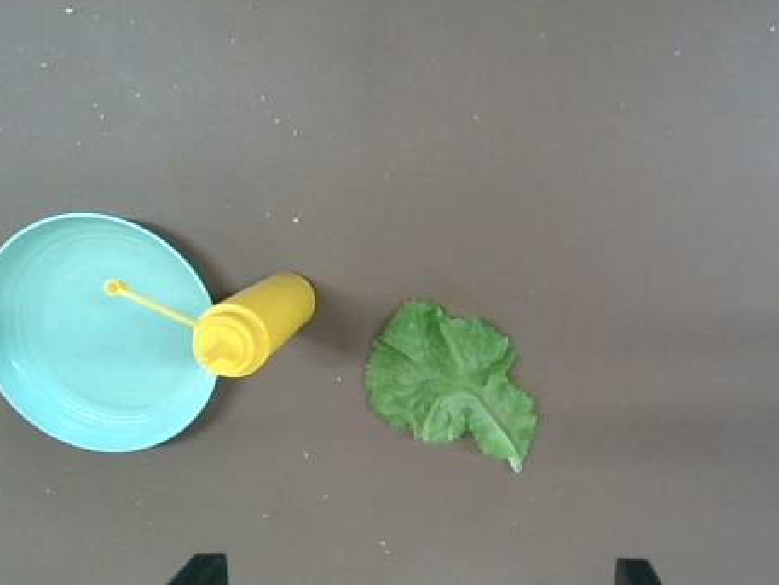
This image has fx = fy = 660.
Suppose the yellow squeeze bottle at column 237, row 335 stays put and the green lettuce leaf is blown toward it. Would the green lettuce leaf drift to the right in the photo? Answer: No
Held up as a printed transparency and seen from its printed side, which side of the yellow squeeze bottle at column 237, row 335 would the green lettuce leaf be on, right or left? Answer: Right
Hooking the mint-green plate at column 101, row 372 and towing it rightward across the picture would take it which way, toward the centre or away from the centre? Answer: Toward the centre
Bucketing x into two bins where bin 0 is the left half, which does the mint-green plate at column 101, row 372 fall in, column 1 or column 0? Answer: Column 0
